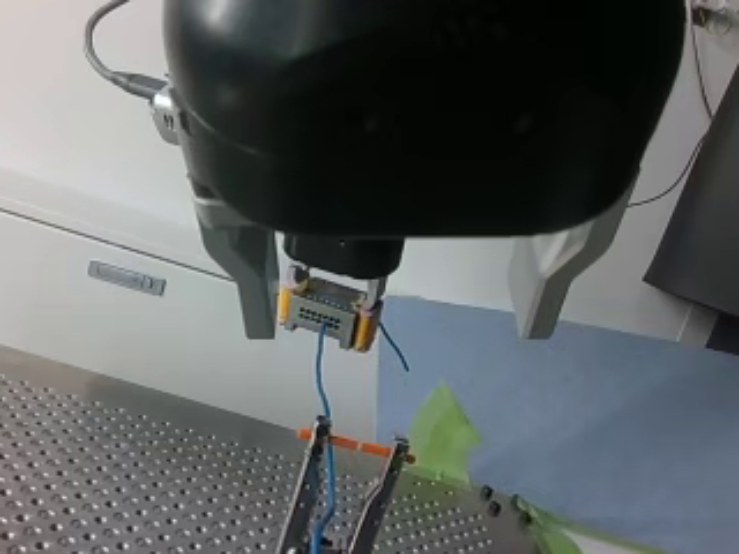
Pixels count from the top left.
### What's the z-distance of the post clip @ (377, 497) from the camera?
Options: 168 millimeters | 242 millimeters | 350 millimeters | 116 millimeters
242 millimeters

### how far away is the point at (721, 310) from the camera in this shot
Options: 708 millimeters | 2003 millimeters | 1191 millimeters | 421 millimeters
1191 millimeters

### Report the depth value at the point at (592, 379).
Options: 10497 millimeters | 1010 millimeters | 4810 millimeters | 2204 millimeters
1010 millimeters

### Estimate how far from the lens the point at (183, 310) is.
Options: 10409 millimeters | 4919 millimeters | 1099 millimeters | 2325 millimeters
1099 millimeters

